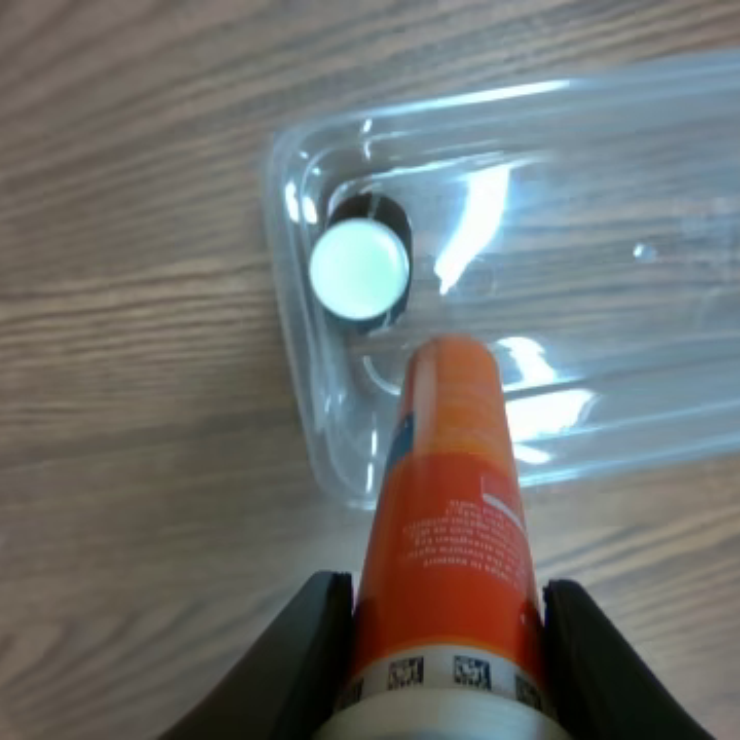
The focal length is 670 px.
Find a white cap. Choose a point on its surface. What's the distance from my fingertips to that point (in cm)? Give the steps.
Where the fingertips would meet: pixel (434, 608), depth ≈ 9.5 cm
White cap: pixel (358, 257), depth ≈ 19.8 cm
Forward = object depth - fingertip depth = 19.8 - 9.5 = 10.3 cm
Right of the fingertips ≈ -2.3 cm
Down from the fingertips ≈ -6.7 cm
Distance = sqrt(forward^2 + right^2 + down^2) = sqrt(10.3^2 + (-2.3)^2 + (-6.7)^2) = 12.5 cm
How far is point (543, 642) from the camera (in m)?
0.086
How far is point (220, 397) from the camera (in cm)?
31.6
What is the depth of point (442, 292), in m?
0.319
